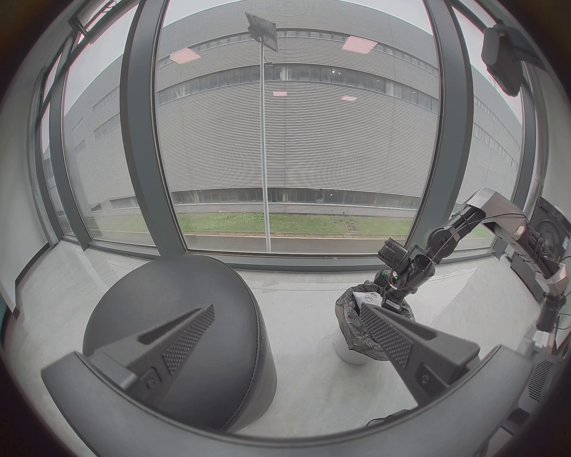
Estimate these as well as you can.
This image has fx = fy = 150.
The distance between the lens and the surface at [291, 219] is 79.3 centimetres.
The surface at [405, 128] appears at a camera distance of 52.8 centimetres.
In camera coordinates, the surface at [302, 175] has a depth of 68.0 centimetres.
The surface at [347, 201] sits 73.5 centimetres from the camera.
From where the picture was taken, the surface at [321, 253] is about 89.2 centimetres away.
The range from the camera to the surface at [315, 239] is 85.3 centimetres.
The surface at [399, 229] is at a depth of 80.0 centimetres.
